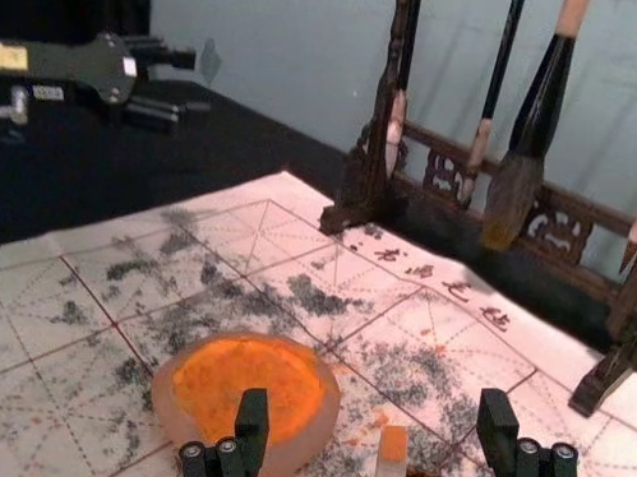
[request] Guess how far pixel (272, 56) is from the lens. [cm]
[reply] About 70.3 cm.
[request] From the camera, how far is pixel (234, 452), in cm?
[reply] Somewhere near 13.8 cm.
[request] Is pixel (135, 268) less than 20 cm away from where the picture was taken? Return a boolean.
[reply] False
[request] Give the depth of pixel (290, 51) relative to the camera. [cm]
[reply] Somewhere near 67.1 cm.
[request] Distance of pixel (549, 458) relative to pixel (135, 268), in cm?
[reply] ~32.8 cm
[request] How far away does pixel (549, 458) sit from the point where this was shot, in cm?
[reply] Somewhere near 13.2 cm.
